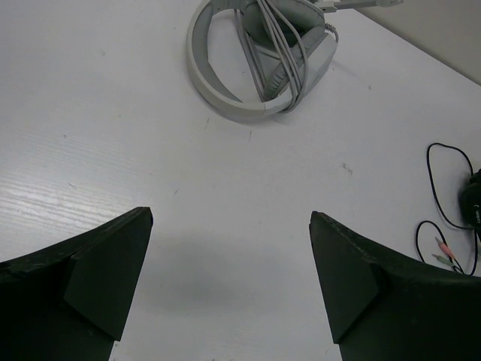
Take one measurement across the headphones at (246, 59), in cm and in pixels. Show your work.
Actual span ≈ 18.6 cm
Endpoints: (187, 59), (331, 59)
Apparent span = 331 - 187 = 144 px
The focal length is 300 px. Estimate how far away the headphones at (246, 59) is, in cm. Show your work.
Distance from the camera = focal length · actual span / apparent span = 300 · 18.6 / 144 = 38.8 cm
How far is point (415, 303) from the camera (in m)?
0.064
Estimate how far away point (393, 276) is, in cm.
7.2
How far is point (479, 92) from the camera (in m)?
0.659
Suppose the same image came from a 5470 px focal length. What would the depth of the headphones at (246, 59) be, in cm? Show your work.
Distance from the camera = focal length · actual span / apparent span = 5470 · 18.6 / 144 = 706.5 cm
